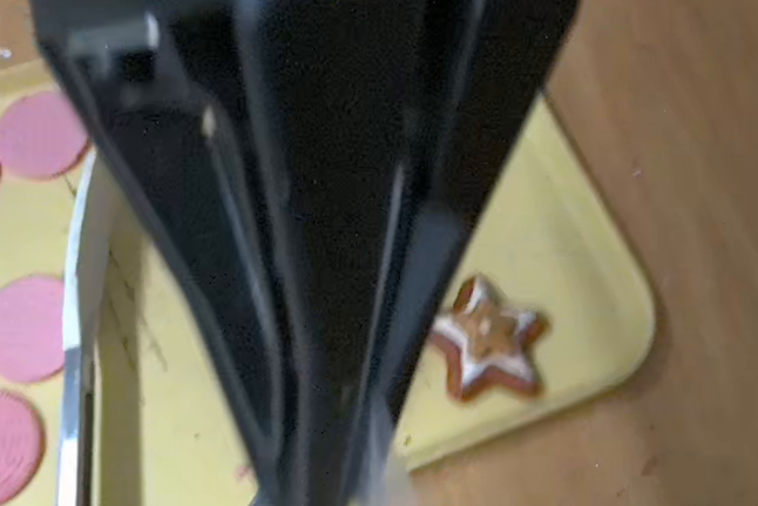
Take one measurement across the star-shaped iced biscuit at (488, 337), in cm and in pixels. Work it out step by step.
True span ≈ 4.2 cm
Edge pixels: (483, 394), (493, 285)
Span in the image = sqrt((493 - 483)^2 + (394 - 285)^2) = 109 px
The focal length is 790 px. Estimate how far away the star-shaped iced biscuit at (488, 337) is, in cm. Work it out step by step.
Distance from the camera = focal length * true span / span in the image = 790 * 4.2 / 109 = 30.4 cm
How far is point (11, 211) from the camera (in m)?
0.34
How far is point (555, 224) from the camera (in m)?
0.35
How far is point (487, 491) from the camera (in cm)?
30.4
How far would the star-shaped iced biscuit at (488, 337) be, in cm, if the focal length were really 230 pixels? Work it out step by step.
Distance from the camera = focal length * true span / span in the image = 230 * 4.2 / 109 = 8.9 cm
